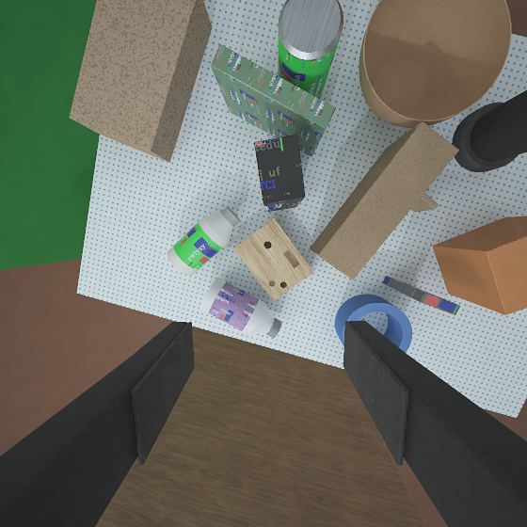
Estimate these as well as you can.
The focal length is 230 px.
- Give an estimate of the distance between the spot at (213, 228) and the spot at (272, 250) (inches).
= 3.8
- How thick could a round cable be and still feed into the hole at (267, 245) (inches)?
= 0.5
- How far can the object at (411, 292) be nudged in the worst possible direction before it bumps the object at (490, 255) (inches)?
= 1.9
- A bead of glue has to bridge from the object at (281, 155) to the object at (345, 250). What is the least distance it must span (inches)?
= 2.3
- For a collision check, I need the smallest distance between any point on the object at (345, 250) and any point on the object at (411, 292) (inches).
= 2.9
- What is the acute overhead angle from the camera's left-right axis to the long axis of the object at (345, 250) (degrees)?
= 54
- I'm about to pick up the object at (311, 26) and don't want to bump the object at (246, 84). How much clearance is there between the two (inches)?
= 0.6
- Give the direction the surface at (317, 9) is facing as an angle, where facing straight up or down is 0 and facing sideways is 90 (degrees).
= 0
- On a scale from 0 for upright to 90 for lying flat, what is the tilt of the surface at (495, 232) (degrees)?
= 0
